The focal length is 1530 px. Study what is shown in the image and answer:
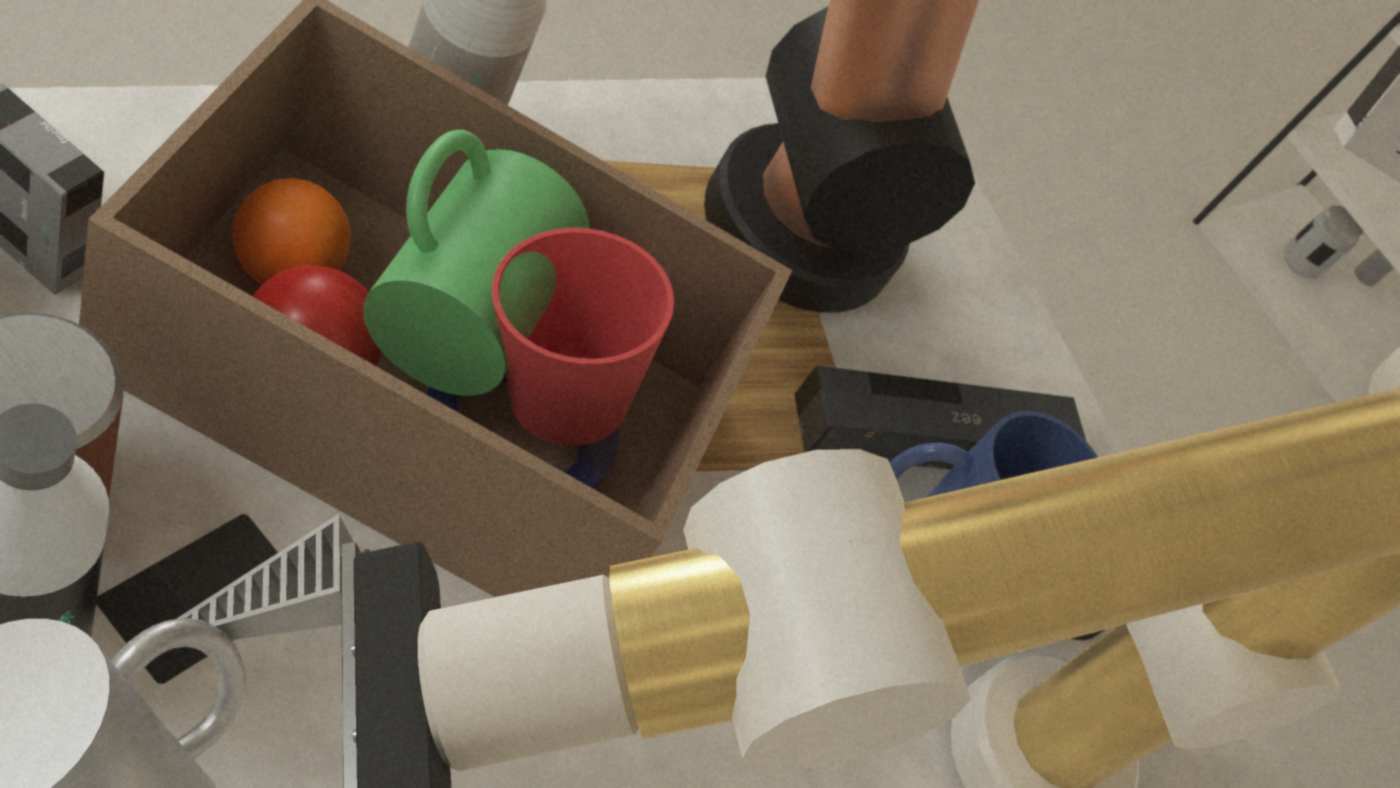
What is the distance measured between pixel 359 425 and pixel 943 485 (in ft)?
1.116

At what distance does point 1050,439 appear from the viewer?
88.0cm

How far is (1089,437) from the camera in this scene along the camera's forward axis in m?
1.034

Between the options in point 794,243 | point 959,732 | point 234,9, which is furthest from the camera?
point 234,9

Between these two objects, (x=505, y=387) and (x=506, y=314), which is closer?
(x=506, y=314)

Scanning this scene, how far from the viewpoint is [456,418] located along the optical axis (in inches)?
27.93

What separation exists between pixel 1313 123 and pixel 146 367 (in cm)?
205.7

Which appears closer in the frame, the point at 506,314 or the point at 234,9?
the point at 506,314

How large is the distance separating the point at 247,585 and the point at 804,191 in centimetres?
46.2

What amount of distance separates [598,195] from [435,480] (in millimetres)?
195

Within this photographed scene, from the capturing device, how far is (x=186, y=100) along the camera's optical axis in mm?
905

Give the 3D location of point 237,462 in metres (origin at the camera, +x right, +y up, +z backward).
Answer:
(-0.239, -0.035, -0.791)

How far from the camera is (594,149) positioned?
39.67 inches

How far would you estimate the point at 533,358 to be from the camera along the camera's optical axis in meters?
0.737

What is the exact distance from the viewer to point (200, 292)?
70.3 centimetres

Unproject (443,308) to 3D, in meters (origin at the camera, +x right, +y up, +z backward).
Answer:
(-0.126, 0.042, -0.748)

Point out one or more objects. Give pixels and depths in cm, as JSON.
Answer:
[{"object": "box", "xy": [909, 412], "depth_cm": 93.5}]

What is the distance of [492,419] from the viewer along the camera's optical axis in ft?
2.817
